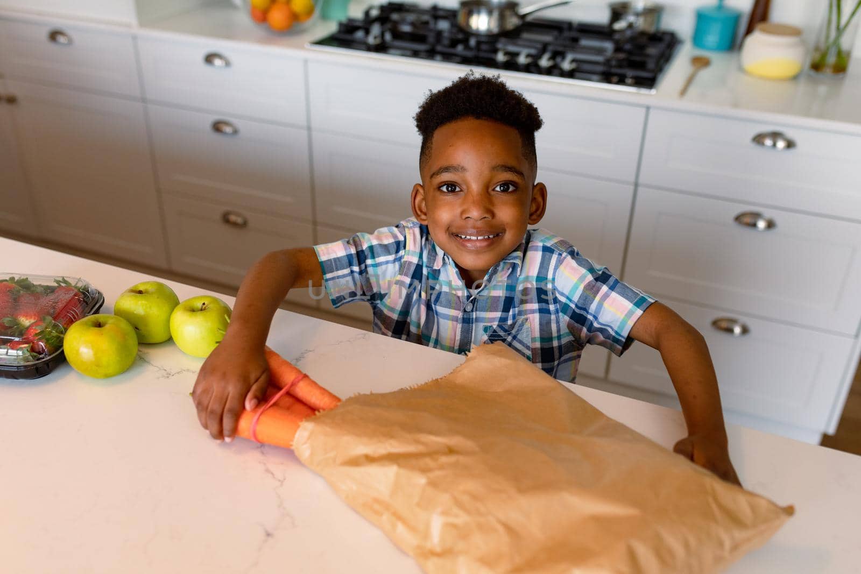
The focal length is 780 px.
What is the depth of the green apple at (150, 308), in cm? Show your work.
Edge pixels: (114, 304), (179, 304)
Actual size across the line of sight ≈ 8.4 cm
Size in pixels = 179 - 114 = 65 px
Distance = focal length · actual size / size in pixels = 780 · 8.4 / 65 = 100.8 cm
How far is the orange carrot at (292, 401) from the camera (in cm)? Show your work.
Edge pixels: (266, 391), (314, 415)
Actual size across the line of sight ≈ 5.9 cm
Size in pixels = √((314 - 266)² + (415 - 391)²) = 54 px
Distance = focal length · actual size / size in pixels = 780 · 5.9 / 54 = 85.2 cm
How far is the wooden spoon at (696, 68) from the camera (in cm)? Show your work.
Edge pixels: (710, 58), (678, 95)
Actual size across the line of sight ≈ 12.6 cm
Size in pixels = √((710 - 678)² + (95 - 58)²) = 49 px
Distance = focal length · actual size / size in pixels = 780 · 12.6 / 49 = 200.6 cm
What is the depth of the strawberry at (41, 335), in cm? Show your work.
Edge pixels: (52, 317), (30, 351)
Actual size across the line of sight ≈ 4.9 cm
Size in pixels = √((52 - 30)² + (351 - 317)²) = 40 px
Distance = focal length · actual size / size in pixels = 780 · 4.9 / 40 = 95.6 cm
